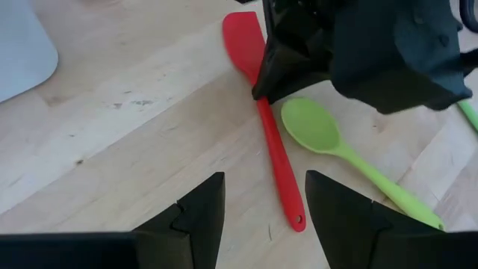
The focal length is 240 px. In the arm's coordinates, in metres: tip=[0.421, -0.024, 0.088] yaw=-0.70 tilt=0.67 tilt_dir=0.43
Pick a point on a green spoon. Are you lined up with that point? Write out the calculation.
Green spoon: pixel (316, 128)
Going straight down, the gripper lands at: (221, 187)
Offset right in the picture ≈ 0.082 m
Offset up in the picture ≈ 0.050 m
Picture right, in the arm's axes = (cos(yaw), sin(yaw)) = (cos(-0.70), sin(-0.70)) = (0.765, -0.644)
Picture up, in the arm's axes = (-sin(yaw), cos(yaw)) = (0.644, 0.765)
Move = offset right · picture right + offset up · picture up = 0.082 · (0.765, -0.644) + 0.050 · (0.644, 0.765) = (0.095, -0.015) m
New position = tip + move = (0.421, -0.024) + (0.095, -0.015) = (0.516, -0.039) m
Distance to move = √(0.095² + (-0.015)²) = 0.096 m
Lined up (within 0.02 m)? 0.096 ≥ 0.02, so no
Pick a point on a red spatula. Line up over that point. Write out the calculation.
Red spatula: pixel (275, 146)
Going straight down, the gripper lands at: (221, 187)
Offset right in the picture ≈ 0.045 m
Offset up in the picture ≈ 0.034 m
Picture right, in the arm's axes = (cos(yaw), sin(yaw)) = (cos(-0.70), sin(-0.70)) = (0.765, -0.644)
Picture up, in the arm's axes = (-sin(yaw), cos(yaw)) = (0.644, 0.765)
Move = offset right · picture right + offset up · picture up = 0.045 · (0.765, -0.644) + 0.034 · (0.644, 0.765) = (0.056, -0.003) m
New position = tip + move = (0.421, -0.024) + (0.056, -0.003) = (0.477, -0.027) m
Distance to move = √(0.056² + (-0.003)²) = 0.056 m
Already lined up (within 0.02 m)? 0.056 ≥ 0.02, so no
